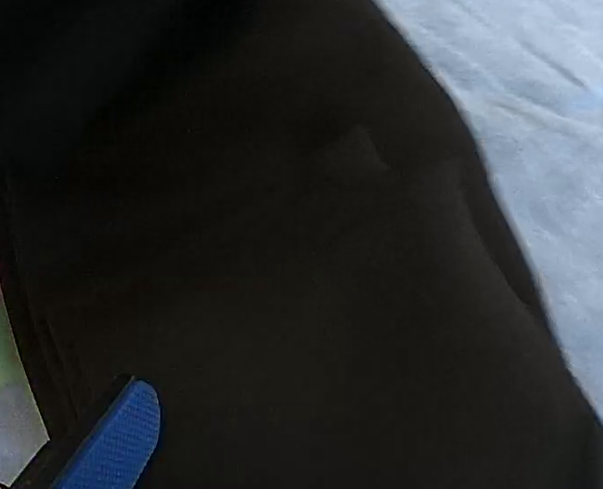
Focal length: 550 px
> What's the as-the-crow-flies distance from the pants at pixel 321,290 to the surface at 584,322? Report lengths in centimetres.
Straight line: 8 centimetres.
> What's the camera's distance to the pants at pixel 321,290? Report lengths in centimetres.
The depth is 16 centimetres.
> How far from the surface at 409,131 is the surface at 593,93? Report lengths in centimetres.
Looks like 9 centimetres.
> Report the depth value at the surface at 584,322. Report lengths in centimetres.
Estimated at 15 centimetres.
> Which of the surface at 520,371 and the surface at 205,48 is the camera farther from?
The surface at 205,48 is further.
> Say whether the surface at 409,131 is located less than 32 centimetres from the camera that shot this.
Yes.
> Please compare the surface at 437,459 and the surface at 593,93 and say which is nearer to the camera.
The surface at 437,459, I think.
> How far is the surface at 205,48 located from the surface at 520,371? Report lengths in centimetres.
~16 centimetres
